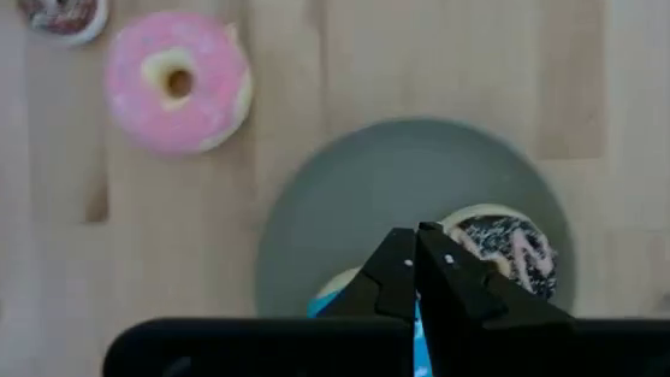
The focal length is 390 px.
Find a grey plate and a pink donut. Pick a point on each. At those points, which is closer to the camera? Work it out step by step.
Grey plate: pixel (413, 169), depth ≈ 25.0 cm
Pink donut: pixel (177, 64), depth ≈ 22.4 cm
Compare the depths: 22.4 < 25.0
Answer: pink donut
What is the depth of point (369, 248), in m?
0.251
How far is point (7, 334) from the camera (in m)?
0.245
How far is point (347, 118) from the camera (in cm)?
25.1
